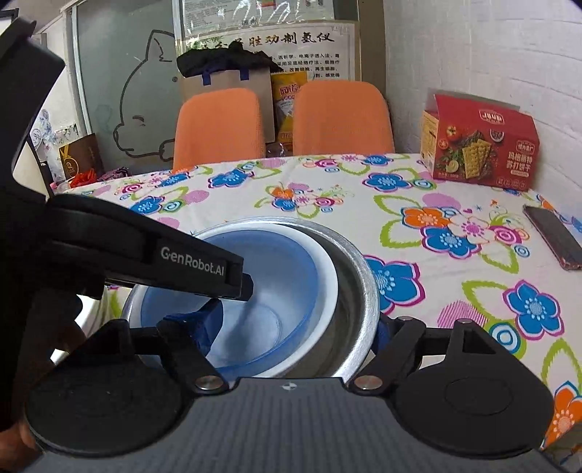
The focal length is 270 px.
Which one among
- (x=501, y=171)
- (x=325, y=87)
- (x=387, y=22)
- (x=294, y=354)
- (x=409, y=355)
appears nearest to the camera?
(x=409, y=355)

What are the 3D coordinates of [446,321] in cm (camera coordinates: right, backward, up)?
(13.1, -19.5, -7.1)

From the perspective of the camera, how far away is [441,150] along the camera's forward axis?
398mm

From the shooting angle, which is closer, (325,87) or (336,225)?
(336,225)

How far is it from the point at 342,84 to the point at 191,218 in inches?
31.46

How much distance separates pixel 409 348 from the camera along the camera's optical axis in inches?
2.79

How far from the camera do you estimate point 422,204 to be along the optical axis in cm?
35.8

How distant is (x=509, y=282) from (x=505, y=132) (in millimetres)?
300

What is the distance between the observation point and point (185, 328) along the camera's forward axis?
0.087m

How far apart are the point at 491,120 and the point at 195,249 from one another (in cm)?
51.0

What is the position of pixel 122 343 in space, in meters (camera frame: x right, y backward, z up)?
(-0.051, -0.065, -0.032)

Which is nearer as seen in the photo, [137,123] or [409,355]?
[409,355]

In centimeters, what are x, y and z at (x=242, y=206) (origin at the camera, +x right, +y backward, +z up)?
(-7.1, -38.9, 4.5)

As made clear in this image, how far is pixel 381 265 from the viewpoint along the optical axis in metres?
0.262

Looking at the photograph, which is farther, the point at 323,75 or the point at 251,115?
the point at 323,75

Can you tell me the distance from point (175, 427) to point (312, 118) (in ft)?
3.205

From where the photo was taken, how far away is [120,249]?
0.221 feet

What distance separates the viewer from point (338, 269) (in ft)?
0.435

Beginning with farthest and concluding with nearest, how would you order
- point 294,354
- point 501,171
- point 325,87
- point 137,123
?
point 137,123, point 325,87, point 501,171, point 294,354

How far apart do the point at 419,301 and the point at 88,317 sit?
28.2 cm

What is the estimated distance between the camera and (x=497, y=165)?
37.7cm

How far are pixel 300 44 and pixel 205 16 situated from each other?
532 millimetres

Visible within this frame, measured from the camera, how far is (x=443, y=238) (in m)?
0.291
